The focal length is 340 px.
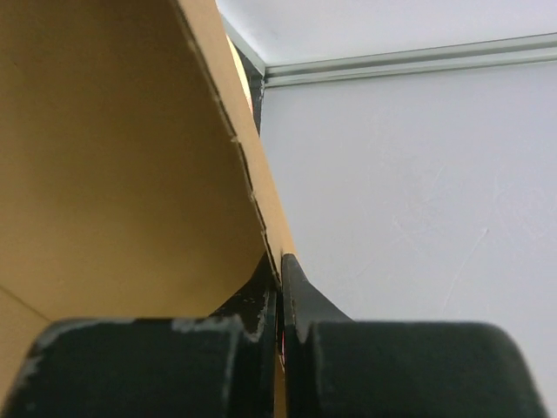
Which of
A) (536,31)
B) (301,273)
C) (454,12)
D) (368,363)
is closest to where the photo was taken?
(368,363)

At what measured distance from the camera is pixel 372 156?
21.33 inches

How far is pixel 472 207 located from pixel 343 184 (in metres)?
0.191

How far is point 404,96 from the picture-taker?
529 mm

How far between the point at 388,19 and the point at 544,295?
421mm

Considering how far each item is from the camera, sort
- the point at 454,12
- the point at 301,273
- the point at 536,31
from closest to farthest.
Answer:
the point at 301,273 → the point at 454,12 → the point at 536,31

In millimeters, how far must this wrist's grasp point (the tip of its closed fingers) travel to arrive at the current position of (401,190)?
422

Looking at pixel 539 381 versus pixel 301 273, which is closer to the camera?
pixel 301 273

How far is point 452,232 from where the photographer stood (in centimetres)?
49.7

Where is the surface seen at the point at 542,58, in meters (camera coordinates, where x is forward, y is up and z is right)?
(0.460, 0.210, 0.356)

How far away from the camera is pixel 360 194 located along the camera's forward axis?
54.5 cm

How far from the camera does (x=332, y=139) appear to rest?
1.857ft

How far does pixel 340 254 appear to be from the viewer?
0.551m

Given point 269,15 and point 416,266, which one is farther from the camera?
point 416,266

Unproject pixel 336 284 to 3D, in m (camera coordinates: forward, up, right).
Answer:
(0.551, -0.115, 0.088)

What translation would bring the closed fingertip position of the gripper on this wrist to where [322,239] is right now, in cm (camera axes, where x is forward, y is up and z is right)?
(41.3, -2.4, 6.8)

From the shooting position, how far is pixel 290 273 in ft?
0.371

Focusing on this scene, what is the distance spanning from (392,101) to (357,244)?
0.761 feet

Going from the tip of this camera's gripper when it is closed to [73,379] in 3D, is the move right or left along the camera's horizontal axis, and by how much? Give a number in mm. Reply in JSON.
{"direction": "left", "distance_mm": 17}

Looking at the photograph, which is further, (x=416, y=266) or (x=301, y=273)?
(x=416, y=266)

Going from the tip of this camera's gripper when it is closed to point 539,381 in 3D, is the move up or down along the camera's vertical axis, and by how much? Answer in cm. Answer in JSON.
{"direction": "down", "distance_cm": 20.6}

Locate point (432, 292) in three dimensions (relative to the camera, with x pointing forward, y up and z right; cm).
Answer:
(50.2, -11.7, 22.2)

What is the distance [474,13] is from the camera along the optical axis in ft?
1.369

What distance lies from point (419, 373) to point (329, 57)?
0.591m

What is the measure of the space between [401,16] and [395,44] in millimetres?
71

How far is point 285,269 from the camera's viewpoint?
0.117 metres

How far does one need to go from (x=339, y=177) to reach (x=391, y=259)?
0.501 ft
